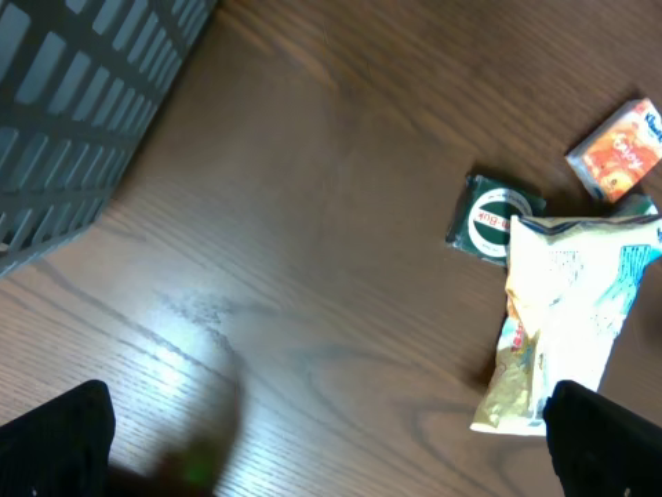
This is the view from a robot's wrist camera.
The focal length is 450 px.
**Question:** Fingertips: closer than 10 centimetres to the round label seen at (x=502, y=202)? Return a boolean.
**Answer:** false

**Question:** Operator check: the grey basket seen at (x=64, y=68) left or right of TCP?
**Answer:** left

**Question:** Given the gripper's current pointing direction, how far ahead of the fingertips is the grey basket seen at (x=64, y=68)? [centimeters] Don't use digits.
**Answer:** twelve centimetres

**Question:** In the robot's wrist image, does the tool tip move up or down to aim at the grey basket seen at (x=64, y=68)?
**Answer:** up

